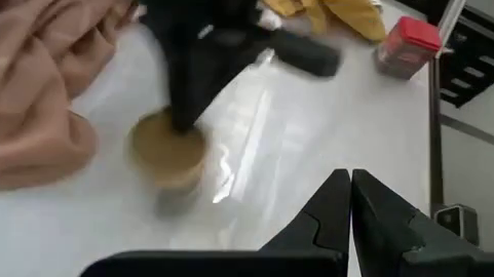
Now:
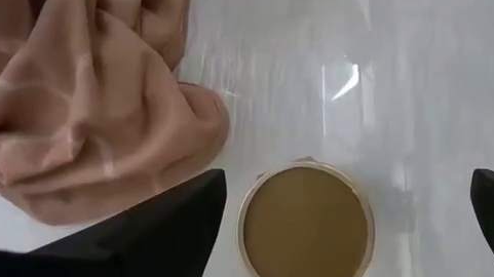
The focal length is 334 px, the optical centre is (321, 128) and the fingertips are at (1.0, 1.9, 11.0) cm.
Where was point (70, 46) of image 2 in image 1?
out of view
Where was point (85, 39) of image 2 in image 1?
[12, 49]
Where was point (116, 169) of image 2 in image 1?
out of view
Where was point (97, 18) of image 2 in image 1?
[28, 41]
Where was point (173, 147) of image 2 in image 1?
[35, 151]
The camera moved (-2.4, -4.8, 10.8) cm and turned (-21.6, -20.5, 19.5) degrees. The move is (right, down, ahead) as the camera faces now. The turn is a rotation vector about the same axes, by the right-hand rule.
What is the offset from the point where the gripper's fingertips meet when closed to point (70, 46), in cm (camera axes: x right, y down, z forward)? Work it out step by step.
Match in image 1: out of view, so can't triangulate
Estimated depth ≈ 21.1 cm
Right of the camera ≈ -16.1 cm
Down from the camera ≈ -5.2 cm
From the fingertips = (right, down, depth) - fingertips = (-16.1, -5.2, 21.1) - (1.0, 1.9, 11.0) = (-17.1, -7.1, 10.1) cm
Between the fingers? no
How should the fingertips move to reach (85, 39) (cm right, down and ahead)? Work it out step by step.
Match in image 1: (12, 49)
Lens distortion: small
Corrected for the turn = (12, 49) rotated by (21.6, 20.5, -19.5) degrees = (140, 18)
Shift in x = 140 - 85 = 55 px
Pixels from centre = 140 - 321 = -181 px
Depth = (focal length × move right - pixels from centre × move ahead) / shift = (334 × (-2.4) - (-181) × 10.8) / 55 = (-801.6 - (-1954.8)) / 55 = 1153.2 / 55 = 21.0 cm
Right of the camera ≈ -15.1 cm
Down from the camera ≈ -5.6 cm
From the fingertips = (right, down, depth) - fingertips = (-15.1, -5.6, 21.0) - (1.0, 1.9, 11.0) = (-16.1, -7.5, 10.0) cm
Between the fingers? no
